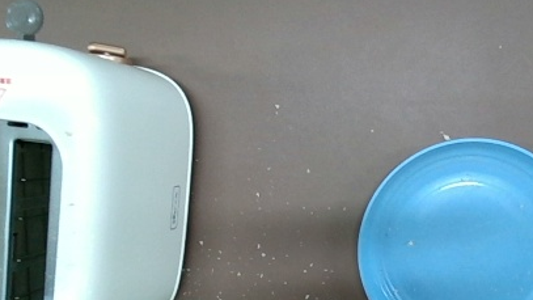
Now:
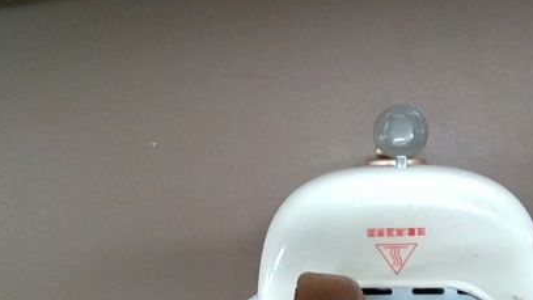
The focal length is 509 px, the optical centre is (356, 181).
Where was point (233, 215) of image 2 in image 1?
hidden
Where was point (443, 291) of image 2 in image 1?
[27, 125]
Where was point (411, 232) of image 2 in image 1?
[2, 81]
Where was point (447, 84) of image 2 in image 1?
[179, 6]
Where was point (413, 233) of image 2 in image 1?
[3, 82]
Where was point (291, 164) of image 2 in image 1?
hidden
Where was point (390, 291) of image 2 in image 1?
out of view
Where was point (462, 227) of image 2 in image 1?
[37, 81]
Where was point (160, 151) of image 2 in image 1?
out of view
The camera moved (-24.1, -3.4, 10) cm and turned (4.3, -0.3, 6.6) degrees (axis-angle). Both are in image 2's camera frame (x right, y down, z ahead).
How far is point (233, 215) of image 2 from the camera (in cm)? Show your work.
Match in image 1: hidden, so can't triangulate
Estimated depth ~ 38.0 cm
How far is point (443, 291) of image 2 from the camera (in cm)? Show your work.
Match in image 1: (27, 125)
Lens distortion: small
Without the rotation = (27, 125) rotated by (-4.3, 0.3, -6.6) degrees = (30, 201)
Parallax in x = 30 - 443 = -413 px
Pixels from centre = 30 - 356 = -326 px
Depth = (focal length * move right - pixels from centre * move ahead) / parallax = (509 * (-24.1) - (-326) * 10) / (-413) = (-12266.9 - (-3260)) / (-413) = -9006.9 / (-413) = 21.8 cm
